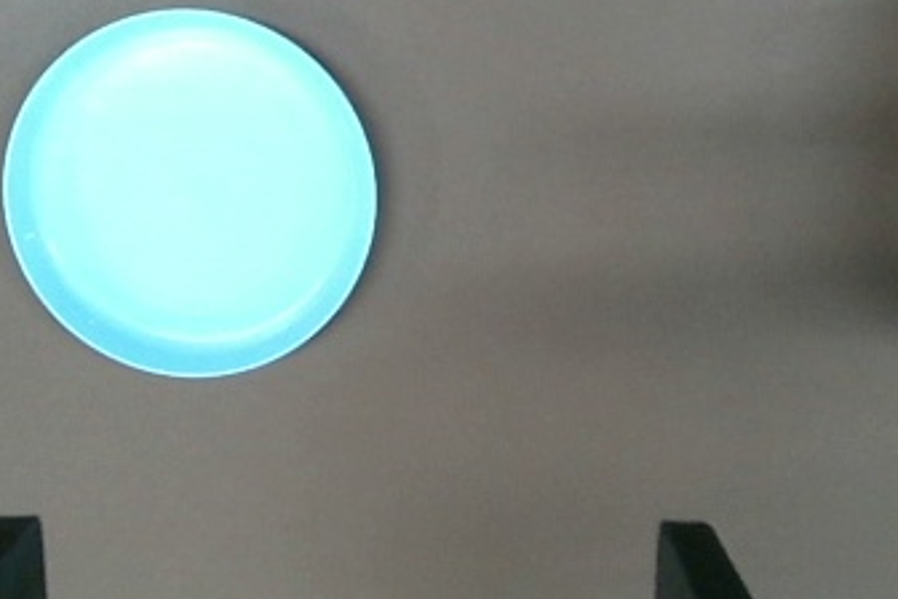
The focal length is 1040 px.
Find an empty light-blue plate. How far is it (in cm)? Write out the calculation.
Location: (193, 191)
Endpoints: (4, 193), (378, 193)
Size in pixels = 378 - 4 = 374 px
Real size ≈ 18.6 cm
Distance = focal length · real size / size in pixels = 1040 · 18.6 / 374 = 51.7 cm
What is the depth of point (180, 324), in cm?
54.0
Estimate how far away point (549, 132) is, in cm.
52.9
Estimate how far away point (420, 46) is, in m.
0.522
